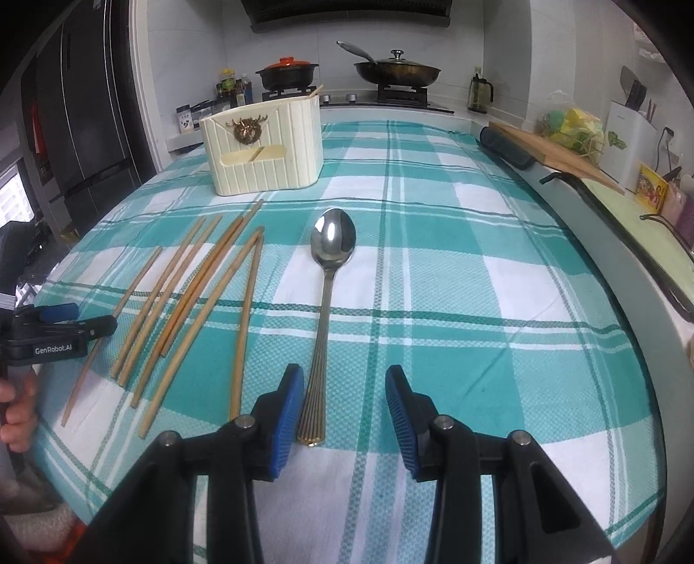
Operator: Camera distance of pixel (350, 104)?
1) 22.2cm
2) 46.3cm
3) 66.8cm
4) 32.0cm
Robot: 3)
Operator: What's the range from the camera to pixel (341, 381)?
1) 30.5cm
2) 15.1cm
Robot: 2)
Operator: Which of pixel (190, 96) and pixel (201, 352) is the camera farther from?
1) pixel (201, 352)
2) pixel (190, 96)
Robot: 2)
Operator: Out of pixel (180, 444) and pixel (261, 189), which is closer in?
1) pixel (261, 189)
2) pixel (180, 444)
Robot: 2)
Operator: In this picture, how far from the camera is pixel (433, 184)?
1) 16.8cm
2) 33.5cm
Robot: 2)
Operator: Could you tell me how far apart pixel (350, 104) and pixel (180, 444) really are?
1) 89.6cm
2) 62.2cm
3) 129.0cm
4) 185.8cm
Robot: 1)
